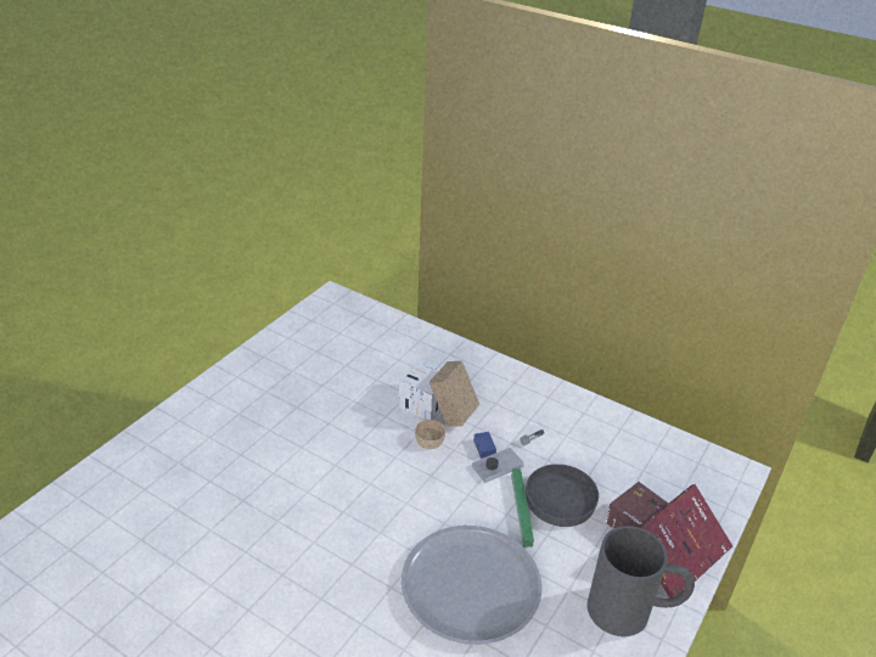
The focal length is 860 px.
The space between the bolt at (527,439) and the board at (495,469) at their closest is 2.1 centimetres.
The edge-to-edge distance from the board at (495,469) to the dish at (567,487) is 2.4 centimetres.
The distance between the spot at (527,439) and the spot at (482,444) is 6.2 centimetres.
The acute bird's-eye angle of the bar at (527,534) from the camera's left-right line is 87°.
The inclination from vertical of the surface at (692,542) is 53°.
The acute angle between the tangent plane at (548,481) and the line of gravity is 89°.
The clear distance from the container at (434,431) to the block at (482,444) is 3.8 centimetres.
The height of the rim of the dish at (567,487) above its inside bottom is 1.3 centimetres.
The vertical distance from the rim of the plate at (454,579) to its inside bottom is 0.9 centimetres.
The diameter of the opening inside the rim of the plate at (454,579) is 15.0 centimetres.
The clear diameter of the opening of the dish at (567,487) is 8.8 centimetres.
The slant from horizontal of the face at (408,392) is 89°.
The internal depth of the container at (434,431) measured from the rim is 1.3 centimetres.
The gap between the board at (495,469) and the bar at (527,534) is 0.5 centimetres.
